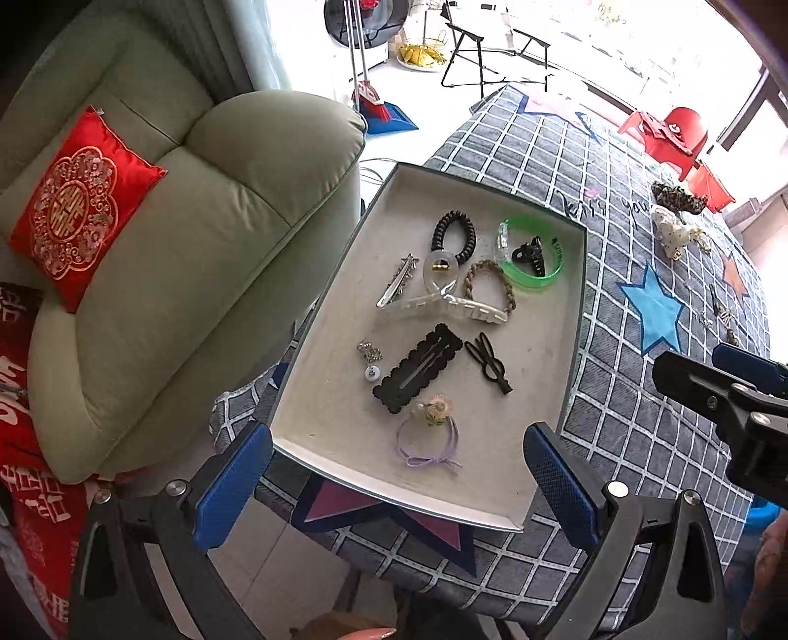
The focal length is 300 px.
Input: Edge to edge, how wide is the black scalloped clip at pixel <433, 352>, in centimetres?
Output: 2.8 cm
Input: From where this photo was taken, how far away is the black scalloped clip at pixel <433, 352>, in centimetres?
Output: 24.7 cm
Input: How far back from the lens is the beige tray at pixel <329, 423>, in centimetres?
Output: 23.8 cm
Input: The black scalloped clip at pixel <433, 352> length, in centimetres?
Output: 8.0 cm
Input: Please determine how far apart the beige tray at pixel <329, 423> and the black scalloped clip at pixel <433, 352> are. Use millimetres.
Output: 103 mm
